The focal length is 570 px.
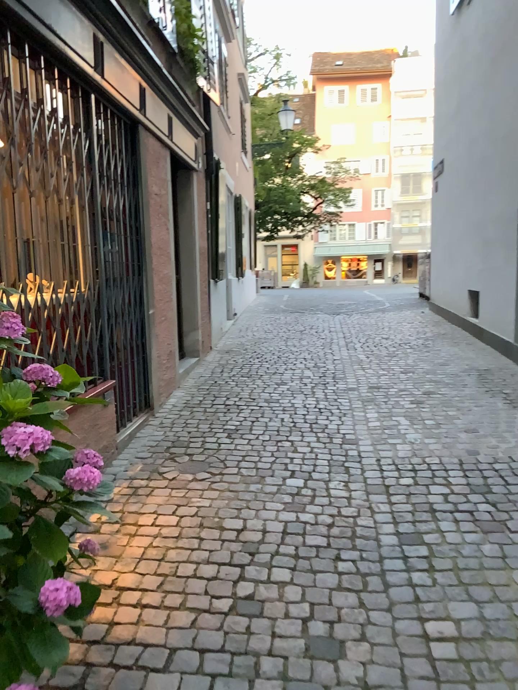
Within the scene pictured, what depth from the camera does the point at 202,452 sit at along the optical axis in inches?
140

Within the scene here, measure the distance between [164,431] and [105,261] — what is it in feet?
4.04

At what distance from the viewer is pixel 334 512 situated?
2766 millimetres

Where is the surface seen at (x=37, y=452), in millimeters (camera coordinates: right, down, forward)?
(-544, 285, 1415)

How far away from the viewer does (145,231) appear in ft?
13.8

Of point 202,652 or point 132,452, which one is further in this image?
point 132,452

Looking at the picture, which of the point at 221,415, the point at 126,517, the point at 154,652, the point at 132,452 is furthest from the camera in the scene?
the point at 221,415

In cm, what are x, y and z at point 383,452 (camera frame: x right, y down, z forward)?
(77, 71, 351)

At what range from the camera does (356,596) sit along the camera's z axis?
2127 mm

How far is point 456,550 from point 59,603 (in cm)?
178

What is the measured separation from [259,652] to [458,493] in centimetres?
149

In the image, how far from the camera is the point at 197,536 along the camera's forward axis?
2533mm

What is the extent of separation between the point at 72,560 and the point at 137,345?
2673mm

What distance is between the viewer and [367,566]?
2316mm

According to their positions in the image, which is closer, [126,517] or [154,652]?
[154,652]

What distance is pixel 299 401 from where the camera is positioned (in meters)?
4.70

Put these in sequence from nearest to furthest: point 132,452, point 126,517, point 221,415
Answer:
point 126,517 < point 132,452 < point 221,415

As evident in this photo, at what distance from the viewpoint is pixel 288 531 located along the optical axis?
2592mm

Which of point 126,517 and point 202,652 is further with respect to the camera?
point 126,517

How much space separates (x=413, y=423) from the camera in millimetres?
4023

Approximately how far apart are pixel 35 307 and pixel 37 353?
0.22 metres

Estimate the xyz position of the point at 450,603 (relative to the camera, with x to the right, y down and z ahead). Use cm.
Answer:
(69, 96, 206)

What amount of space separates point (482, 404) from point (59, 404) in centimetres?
365
